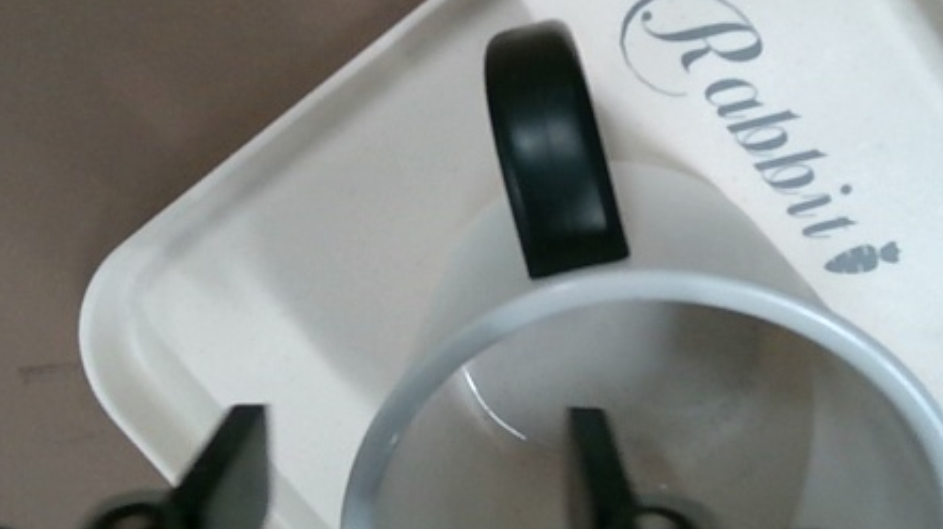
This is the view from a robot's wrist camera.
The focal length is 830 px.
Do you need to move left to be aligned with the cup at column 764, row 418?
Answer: No
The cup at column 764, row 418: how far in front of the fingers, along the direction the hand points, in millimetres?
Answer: The cup at column 764, row 418 is 33 mm ahead.
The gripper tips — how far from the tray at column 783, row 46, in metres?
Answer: About 0.122 m from the tray at column 783, row 46.
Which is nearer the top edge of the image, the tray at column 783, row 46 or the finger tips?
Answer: The tray at column 783, row 46 is closer to the top edge than the finger tips.
